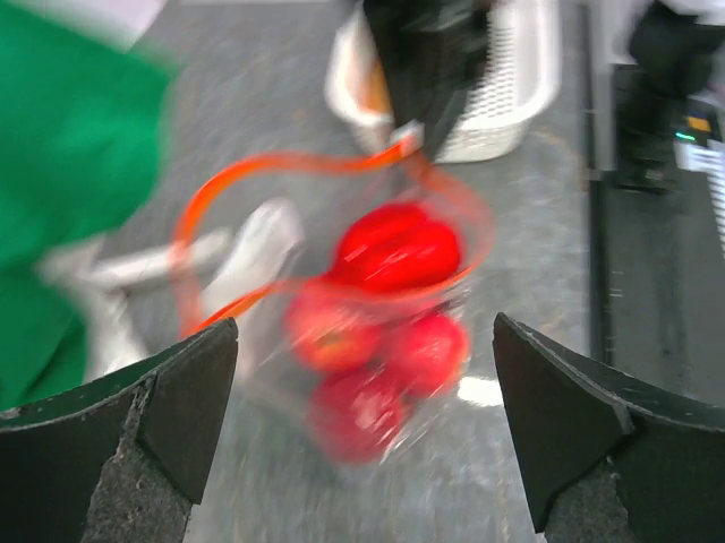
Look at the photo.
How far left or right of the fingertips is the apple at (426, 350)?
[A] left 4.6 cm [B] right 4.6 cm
B
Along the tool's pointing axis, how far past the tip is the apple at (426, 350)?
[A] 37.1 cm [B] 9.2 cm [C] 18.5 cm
B
